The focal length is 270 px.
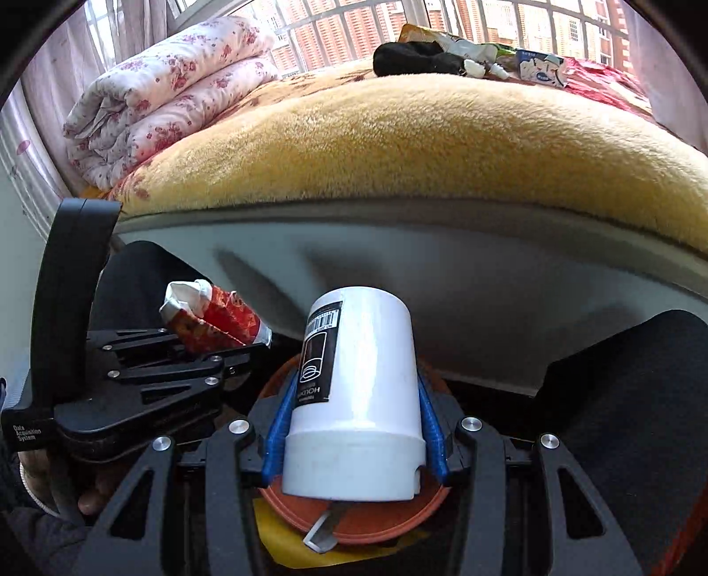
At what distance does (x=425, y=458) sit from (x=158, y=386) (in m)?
0.11

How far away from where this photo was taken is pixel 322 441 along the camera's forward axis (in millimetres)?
73

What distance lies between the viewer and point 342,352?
0.09 m

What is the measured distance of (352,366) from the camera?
89 millimetres

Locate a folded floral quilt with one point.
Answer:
(168,89)

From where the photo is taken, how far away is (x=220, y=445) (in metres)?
0.07

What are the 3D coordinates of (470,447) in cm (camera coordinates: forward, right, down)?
(6.9, 3.4, 4.2)

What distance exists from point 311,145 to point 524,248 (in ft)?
0.54

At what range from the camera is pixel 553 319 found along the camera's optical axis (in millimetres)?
219

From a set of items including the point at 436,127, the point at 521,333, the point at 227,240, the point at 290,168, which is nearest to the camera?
the point at 436,127

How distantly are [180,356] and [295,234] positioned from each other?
0.17 metres

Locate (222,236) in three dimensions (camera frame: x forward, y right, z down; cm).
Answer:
(33.0, -18.3, -9.7)

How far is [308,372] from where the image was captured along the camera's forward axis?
0.312 ft

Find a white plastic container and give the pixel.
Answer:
(359,399)

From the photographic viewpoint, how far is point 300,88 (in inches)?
13.98

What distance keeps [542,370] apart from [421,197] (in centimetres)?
31.6

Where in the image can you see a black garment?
(412, 58)

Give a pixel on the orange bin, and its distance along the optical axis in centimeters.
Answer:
(367,530), 21.1 centimeters

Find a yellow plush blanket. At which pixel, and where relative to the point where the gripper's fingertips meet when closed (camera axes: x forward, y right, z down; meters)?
(421, 146), offset (-0.007, 0.033, -0.121)

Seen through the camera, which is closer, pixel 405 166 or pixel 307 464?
pixel 307 464

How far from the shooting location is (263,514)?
0.23m

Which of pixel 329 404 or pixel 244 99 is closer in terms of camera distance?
pixel 329 404
